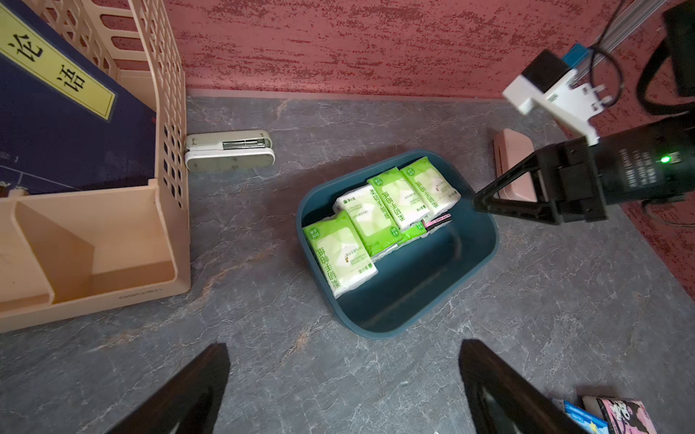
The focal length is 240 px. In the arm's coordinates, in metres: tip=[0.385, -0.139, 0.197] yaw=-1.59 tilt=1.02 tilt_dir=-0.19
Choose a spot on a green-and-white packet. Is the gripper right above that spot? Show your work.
Green-and-white packet: at (406, 207)
Where the gripper would land: (298, 361)
Error right in the image ~ 0.111 m
Error up in the image ~ 0.154 m
Image right, in the arm's axes = (cos(yaw), sin(yaw)) = (cos(-1.59), sin(-1.59)) = (-0.019, -1.000)
Image up, in the arm's axes = (-sin(yaw), cos(yaw)) = (1.000, -0.019)
Move = error right * image right + error up * image up = 0.111 * (-0.019, -1.000) + 0.154 * (1.000, -0.019) = (0.152, -0.114) m
New position = tip + move = (0.385, -0.139) + (0.152, -0.114) = (0.537, -0.253) m
Length of the move = sqrt(0.152**2 + (-0.114)**2) = 0.190 m
Lined up (within 0.02 m)? 0.190 >= 0.02, so no
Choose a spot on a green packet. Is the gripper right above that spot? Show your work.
Green packet: at (348, 268)
Where the gripper would land: (298, 361)
Error right in the image ~ 0.037 m
Error up in the image ~ 0.075 m
Image right, in the arm's axes = (cos(yaw), sin(yaw)) = (cos(-1.59), sin(-1.59)) = (-0.019, -1.000)
Image up, in the arm's axes = (-sin(yaw), cos(yaw)) = (1.000, -0.019)
Move = error right * image right + error up * image up = 0.037 * (-0.019, -1.000) + 0.075 * (1.000, -0.019) = (0.074, -0.038) m
New position = tip + move = (0.385, -0.139) + (0.074, -0.038) = (0.459, -0.177) m
Length of the move = sqrt(0.074**2 + (-0.038)**2) = 0.083 m
Lined up (within 0.02 m)? 0.083 >= 0.02, so no
